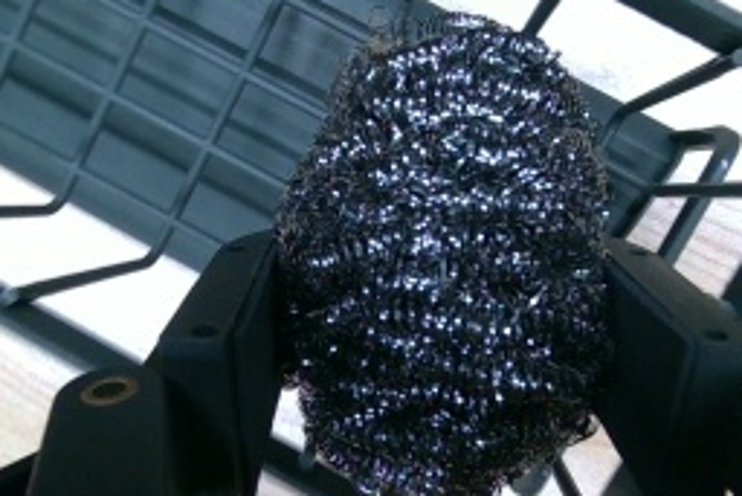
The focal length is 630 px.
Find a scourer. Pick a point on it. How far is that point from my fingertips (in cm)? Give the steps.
Where the fingertips would meet: at (428, 294), depth ≈ 11.2 cm
Scourer: at (442, 213), depth ≈ 7.0 cm
Forward = object depth - fingertip depth = 7.0 - 11.2 = -4.2 cm
Right of the fingertips ≈ -0.2 cm
Down from the fingertips ≈ -1.1 cm
Distance = √(forward² + right² + down²) = √((-4.2)² + (-0.2)² + (-1.1)²) = 4.3 cm
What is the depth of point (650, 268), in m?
0.090
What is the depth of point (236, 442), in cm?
7.3
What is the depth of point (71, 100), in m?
0.176
